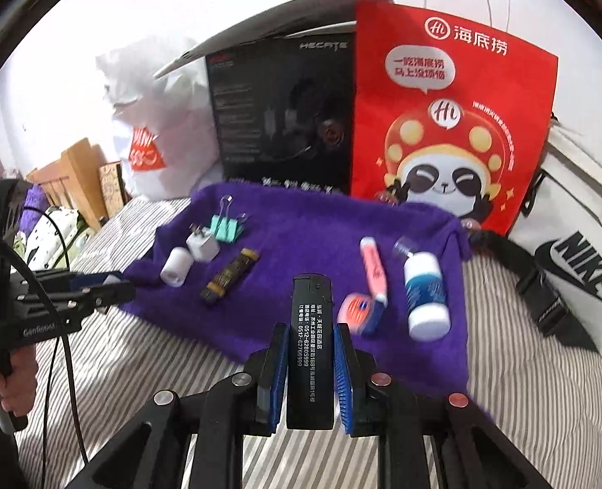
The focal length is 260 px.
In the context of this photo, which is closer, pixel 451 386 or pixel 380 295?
pixel 451 386

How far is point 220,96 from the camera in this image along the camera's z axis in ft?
1.012

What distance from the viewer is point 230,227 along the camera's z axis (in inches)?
11.85

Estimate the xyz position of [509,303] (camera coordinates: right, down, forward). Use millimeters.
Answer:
(233, 61, 209)

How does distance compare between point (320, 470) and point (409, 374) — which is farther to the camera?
point (409, 374)

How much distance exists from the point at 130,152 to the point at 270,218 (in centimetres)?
27.4

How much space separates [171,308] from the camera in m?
0.200

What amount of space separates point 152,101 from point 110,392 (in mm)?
353

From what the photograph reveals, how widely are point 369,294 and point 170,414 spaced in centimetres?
20.6

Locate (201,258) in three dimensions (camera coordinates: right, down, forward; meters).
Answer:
(-0.114, 0.015, 0.277)

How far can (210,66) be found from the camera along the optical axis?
277mm

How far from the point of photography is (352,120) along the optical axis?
275 millimetres

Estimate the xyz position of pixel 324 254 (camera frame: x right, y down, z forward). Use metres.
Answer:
(0.025, 0.011, 0.276)

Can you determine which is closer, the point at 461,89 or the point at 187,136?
the point at 461,89

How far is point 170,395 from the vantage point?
0.206ft

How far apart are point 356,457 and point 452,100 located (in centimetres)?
33.4

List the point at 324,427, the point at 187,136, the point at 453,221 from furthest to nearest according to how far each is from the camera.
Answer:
the point at 187,136
the point at 453,221
the point at 324,427

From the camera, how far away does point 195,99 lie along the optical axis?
32.3 cm

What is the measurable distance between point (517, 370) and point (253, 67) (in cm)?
44.8

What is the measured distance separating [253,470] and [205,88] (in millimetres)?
473

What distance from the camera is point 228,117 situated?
1.077 ft

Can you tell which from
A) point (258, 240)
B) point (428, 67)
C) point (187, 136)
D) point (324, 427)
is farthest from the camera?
point (187, 136)

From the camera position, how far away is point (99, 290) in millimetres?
150
